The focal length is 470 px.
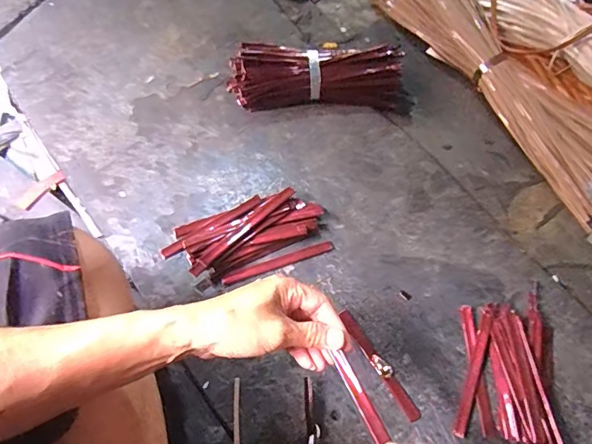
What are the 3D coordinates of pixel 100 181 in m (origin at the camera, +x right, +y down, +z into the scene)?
(-0.265, -0.055, 0.632)

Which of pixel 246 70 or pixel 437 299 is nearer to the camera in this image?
pixel 437 299

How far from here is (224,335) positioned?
37.8 centimetres

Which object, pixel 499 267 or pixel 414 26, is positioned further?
pixel 414 26

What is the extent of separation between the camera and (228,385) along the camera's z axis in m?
0.525

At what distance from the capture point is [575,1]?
78.5 cm

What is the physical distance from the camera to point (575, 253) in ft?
2.056

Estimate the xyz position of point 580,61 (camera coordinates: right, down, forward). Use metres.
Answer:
(0.433, -0.245, 0.710)

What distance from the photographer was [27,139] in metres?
0.698

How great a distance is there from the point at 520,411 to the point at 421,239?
0.225 m

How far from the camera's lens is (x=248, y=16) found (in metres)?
0.759

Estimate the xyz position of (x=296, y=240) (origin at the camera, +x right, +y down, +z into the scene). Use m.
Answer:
(0.000, 0.023, 0.597)

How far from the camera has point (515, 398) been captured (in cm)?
51.4

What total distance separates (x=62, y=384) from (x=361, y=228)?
1.296ft

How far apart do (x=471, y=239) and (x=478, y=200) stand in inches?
2.53

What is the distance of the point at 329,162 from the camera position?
25.69 inches

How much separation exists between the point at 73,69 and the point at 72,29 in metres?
0.075

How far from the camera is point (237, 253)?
57.7cm

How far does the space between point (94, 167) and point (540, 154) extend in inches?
25.20

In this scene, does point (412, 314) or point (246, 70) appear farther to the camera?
point (246, 70)

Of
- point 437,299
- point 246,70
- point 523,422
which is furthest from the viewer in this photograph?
point 246,70

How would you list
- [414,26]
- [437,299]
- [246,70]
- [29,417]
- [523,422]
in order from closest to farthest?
[29,417] → [523,422] → [437,299] → [246,70] → [414,26]

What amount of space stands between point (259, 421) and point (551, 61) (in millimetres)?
690
